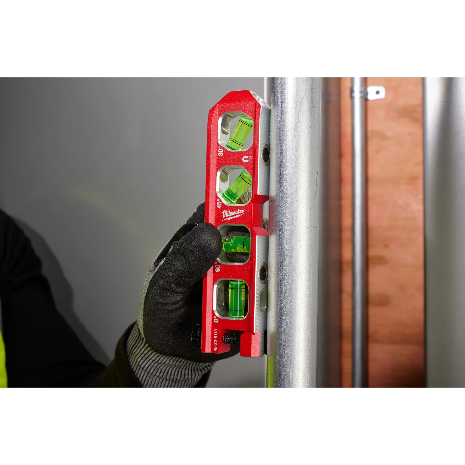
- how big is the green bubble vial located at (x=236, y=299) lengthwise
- Estimated 0.022 m.
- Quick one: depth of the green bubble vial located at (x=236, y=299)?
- It's about 0.337 m away.
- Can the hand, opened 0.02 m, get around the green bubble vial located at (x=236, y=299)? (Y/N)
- Y
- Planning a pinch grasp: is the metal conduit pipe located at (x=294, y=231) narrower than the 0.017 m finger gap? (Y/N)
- N
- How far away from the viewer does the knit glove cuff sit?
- That's 0.436 m.
